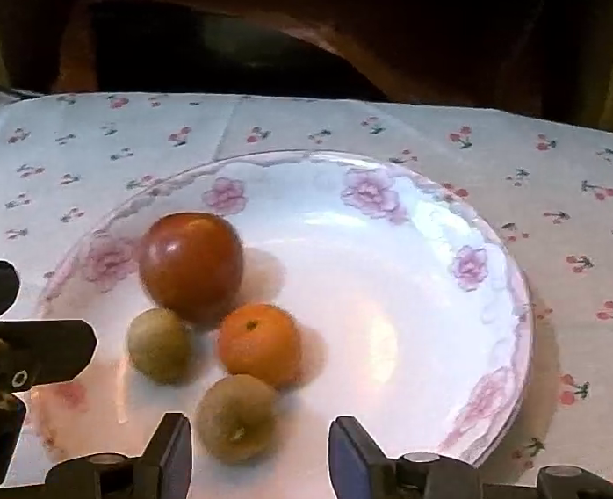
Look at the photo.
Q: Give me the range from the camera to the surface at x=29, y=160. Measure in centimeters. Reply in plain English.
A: From where the picture was taken, the surface at x=29, y=160 is about 36.7cm away.
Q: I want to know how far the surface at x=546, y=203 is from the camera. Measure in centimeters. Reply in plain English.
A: The distance from the camera to the surface at x=546, y=203 is 30.3cm.
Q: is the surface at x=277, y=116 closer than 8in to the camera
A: no
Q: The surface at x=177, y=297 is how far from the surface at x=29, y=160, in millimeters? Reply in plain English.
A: Measured point to point, the surface at x=29, y=160 and the surface at x=177, y=297 are 187mm apart.
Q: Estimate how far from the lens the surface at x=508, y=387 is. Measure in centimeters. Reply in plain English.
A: Looking through the camera, the surface at x=508, y=387 is about 19.5cm away.
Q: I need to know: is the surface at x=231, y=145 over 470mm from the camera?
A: no
